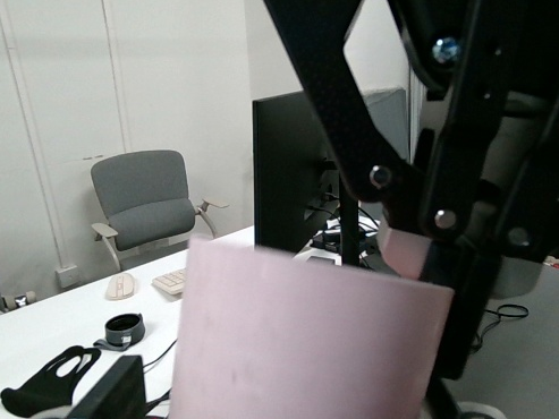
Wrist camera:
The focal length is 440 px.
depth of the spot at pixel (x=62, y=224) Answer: Looks like 2105 millimeters.
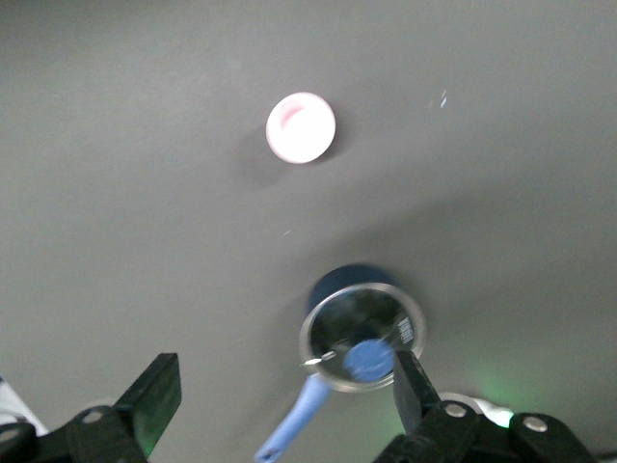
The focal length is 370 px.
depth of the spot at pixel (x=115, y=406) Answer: Looks like 115 millimeters.
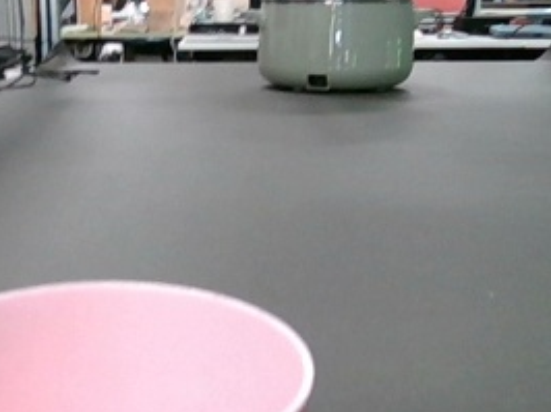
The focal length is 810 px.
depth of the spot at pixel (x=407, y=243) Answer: Looks like 496 millimeters.
